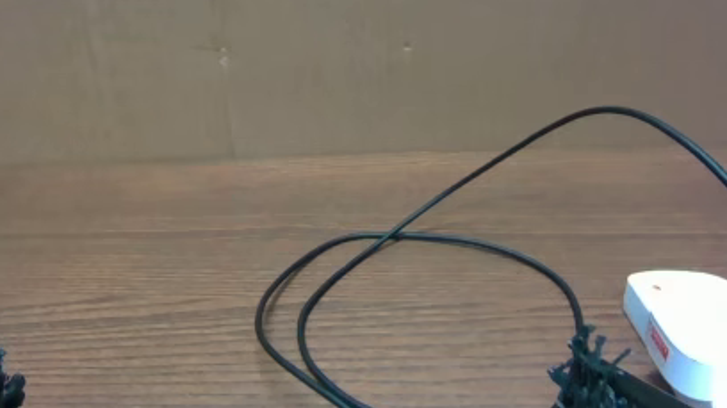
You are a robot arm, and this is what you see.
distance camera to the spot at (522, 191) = 55.4 centimeters.
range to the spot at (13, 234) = 51.9 centimeters.
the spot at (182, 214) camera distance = 53.8 centimeters.
